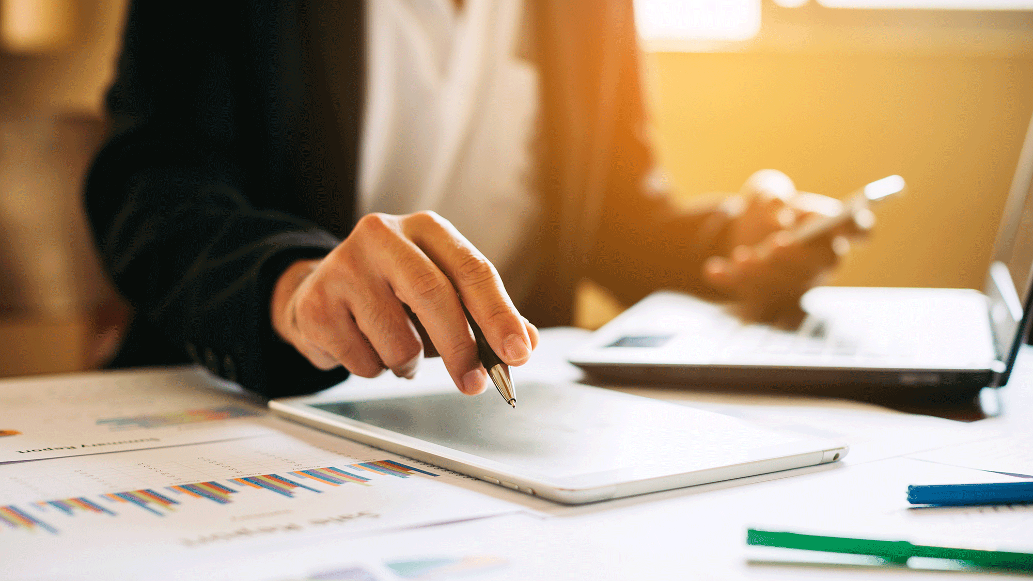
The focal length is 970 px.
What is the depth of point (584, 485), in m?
0.364
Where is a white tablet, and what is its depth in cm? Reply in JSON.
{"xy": [567, 440], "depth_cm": 42.4}
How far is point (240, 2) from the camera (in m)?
0.843
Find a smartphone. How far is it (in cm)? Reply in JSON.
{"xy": [852, 209], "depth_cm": 74.1}
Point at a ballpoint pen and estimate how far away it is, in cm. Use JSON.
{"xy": [492, 363], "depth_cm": 44.2}
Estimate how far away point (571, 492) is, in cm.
36.2
